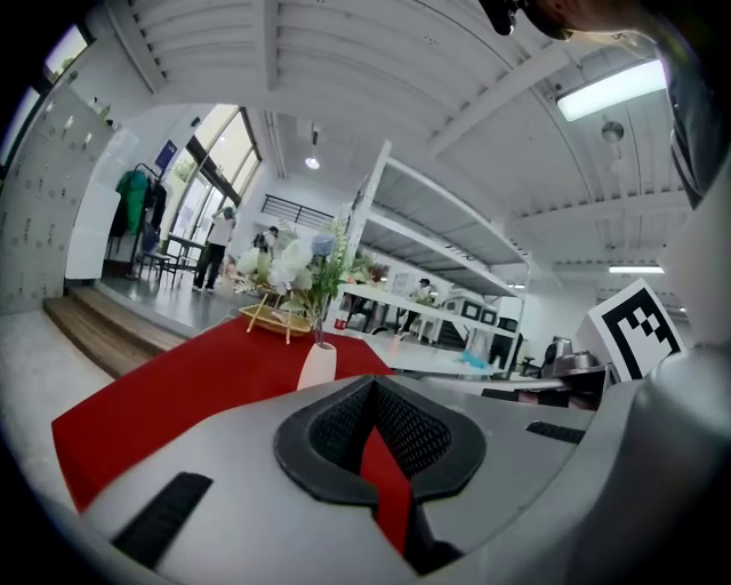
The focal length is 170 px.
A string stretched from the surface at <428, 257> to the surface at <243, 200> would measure 20.6 feet.
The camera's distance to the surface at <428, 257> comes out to 4.5 feet.
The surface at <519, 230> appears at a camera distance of 7.2 feet.
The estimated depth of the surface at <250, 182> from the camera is 15.3 feet.
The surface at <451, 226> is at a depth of 4.9 feet.
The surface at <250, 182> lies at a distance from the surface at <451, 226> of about 21.6 feet.
